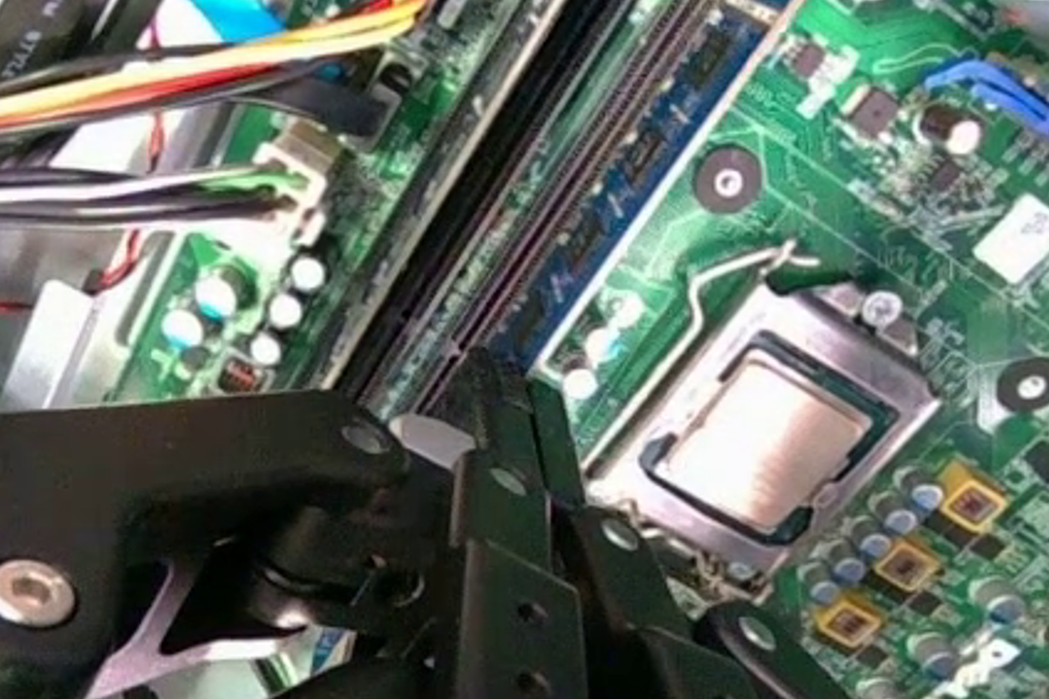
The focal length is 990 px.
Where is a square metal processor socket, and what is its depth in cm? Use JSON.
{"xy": [772, 437], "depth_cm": 19.5}
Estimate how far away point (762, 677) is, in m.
0.115
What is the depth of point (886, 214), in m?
0.176
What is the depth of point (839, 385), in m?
0.190
